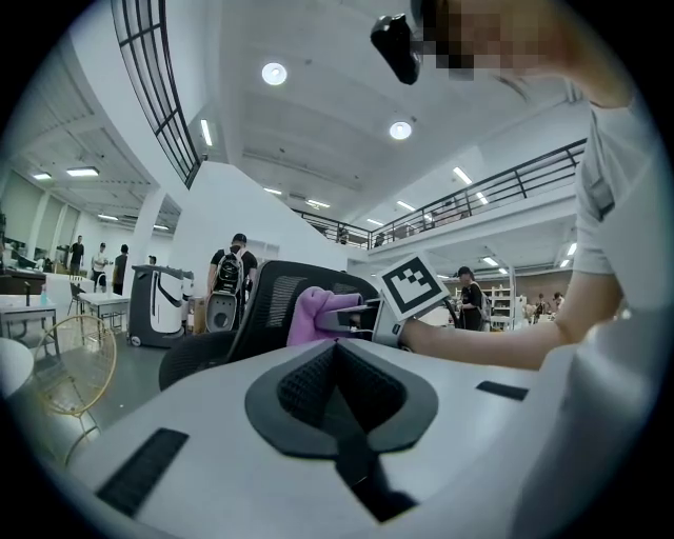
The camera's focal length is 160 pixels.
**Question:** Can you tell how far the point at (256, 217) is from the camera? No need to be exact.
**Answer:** approx. 10ft

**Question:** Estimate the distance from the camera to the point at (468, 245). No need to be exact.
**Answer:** approx. 10ft

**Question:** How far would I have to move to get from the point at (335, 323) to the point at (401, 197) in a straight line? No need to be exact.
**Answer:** approx. 24ft

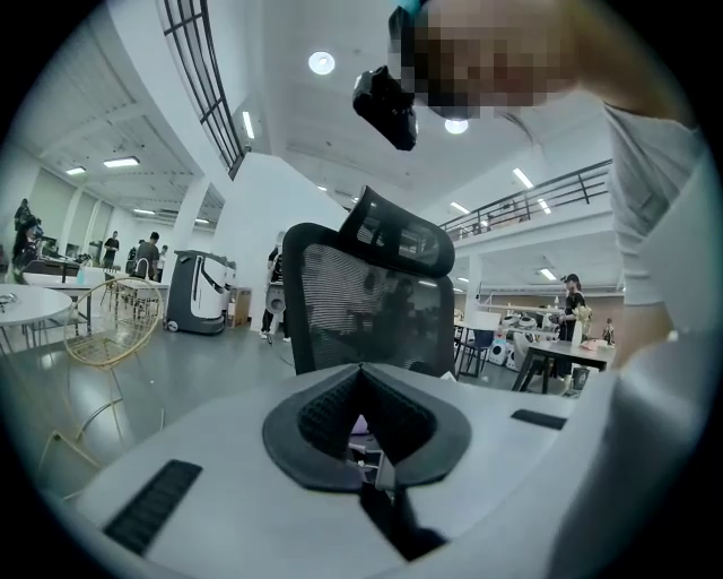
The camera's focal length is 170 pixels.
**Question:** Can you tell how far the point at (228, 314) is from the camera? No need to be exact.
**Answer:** approx. 7ft

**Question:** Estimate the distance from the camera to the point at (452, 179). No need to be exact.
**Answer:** approx. 16ft

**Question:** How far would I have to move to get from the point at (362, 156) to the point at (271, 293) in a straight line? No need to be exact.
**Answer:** approx. 19ft

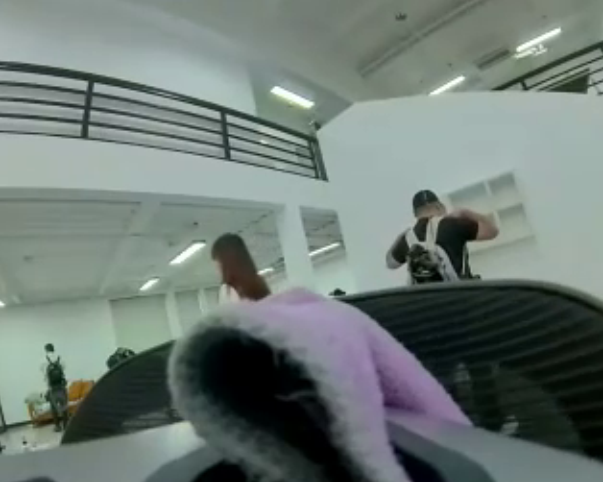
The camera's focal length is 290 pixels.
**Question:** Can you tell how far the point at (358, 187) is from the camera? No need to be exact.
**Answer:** approx. 12ft

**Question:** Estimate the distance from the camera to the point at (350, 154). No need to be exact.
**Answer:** approx. 12ft

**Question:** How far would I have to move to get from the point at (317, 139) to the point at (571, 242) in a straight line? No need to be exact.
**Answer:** approx. 11ft

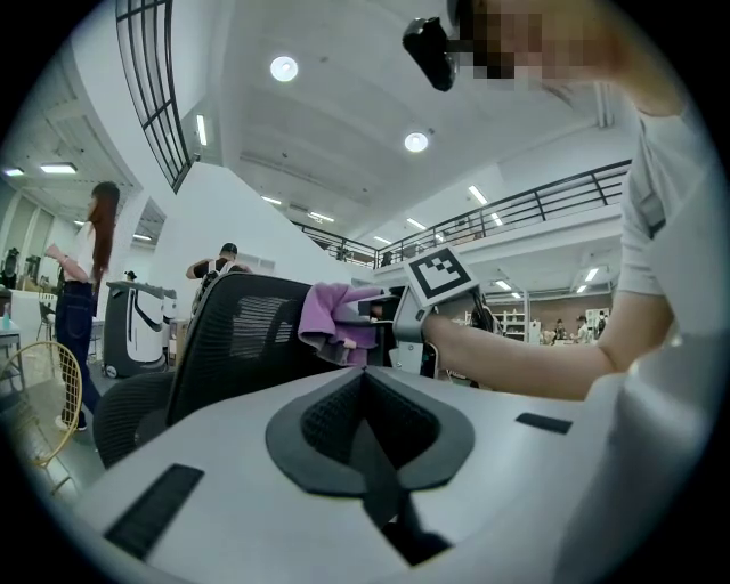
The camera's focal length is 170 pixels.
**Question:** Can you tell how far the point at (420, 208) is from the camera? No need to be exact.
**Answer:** approx. 20ft

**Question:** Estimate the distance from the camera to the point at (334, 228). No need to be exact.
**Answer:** approx. 27ft

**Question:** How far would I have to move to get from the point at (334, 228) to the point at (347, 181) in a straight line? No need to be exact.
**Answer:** approx. 10ft

